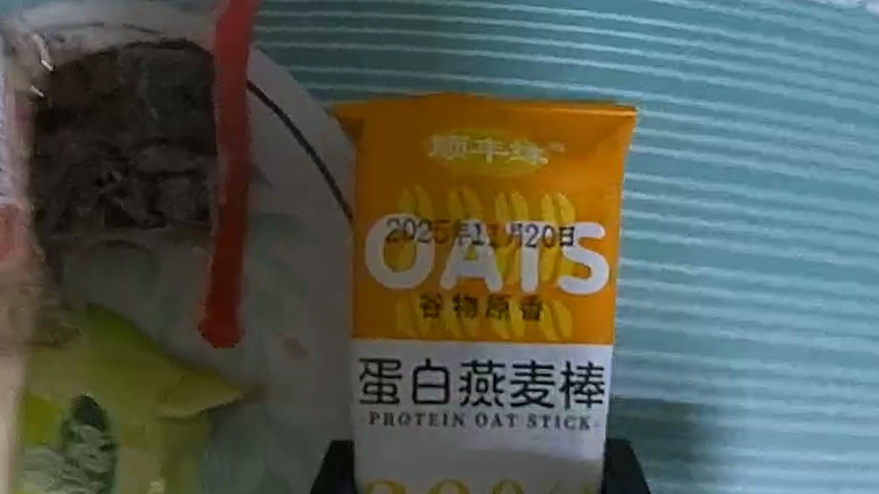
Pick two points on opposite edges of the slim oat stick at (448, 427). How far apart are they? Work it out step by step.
True size ≈ 3.9 cm
Opposite edges: (352, 426), (607, 430)
Size in pixels = √((607 − 352)² + (430 − 426)²) = 255 px
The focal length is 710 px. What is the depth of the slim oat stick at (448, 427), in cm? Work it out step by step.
Depth = focal length × true size ÷ size in pixels = 710 × 3.9 ÷ 255 = 10.9 cm
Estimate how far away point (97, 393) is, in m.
0.12
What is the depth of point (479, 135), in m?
0.11
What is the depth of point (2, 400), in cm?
12.3
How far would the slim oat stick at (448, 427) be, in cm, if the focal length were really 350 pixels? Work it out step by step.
Depth = focal length × true size ÷ size in pixels = 350 × 3.9 ÷ 255 = 5.4 cm
